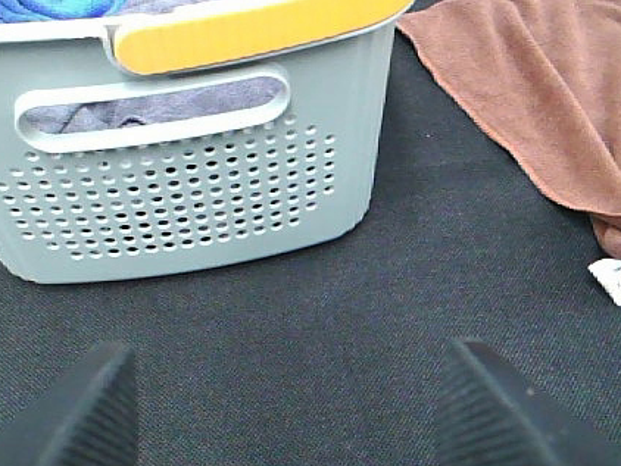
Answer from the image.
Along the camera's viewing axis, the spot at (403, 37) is 57.3 cm out.
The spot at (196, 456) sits 36.5 cm from the camera.
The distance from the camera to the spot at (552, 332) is 40.9 cm.
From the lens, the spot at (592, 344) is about 40.4 cm away.
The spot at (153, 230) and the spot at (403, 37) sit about 28.9 cm from each other.
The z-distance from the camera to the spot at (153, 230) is 38.7 cm.
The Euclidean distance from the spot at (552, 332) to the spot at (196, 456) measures 20.2 cm.
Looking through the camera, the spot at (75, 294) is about 42.4 cm away.
